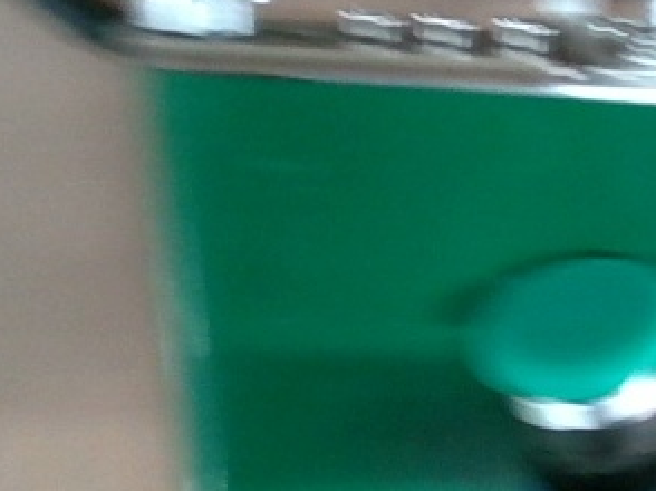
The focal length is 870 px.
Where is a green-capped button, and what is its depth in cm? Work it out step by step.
Position in the image: (567, 329)
Edge pixels: (584, 260), (584, 400)
Size in the image = 400 - 260 = 140 px
Real size ≈ 2.9 cm
Depth = focal length * real size / size in the image = 870 * 2.9 / 140 = 18.0 cm
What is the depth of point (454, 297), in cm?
18.0
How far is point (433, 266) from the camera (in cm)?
17.7
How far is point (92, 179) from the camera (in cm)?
24.2
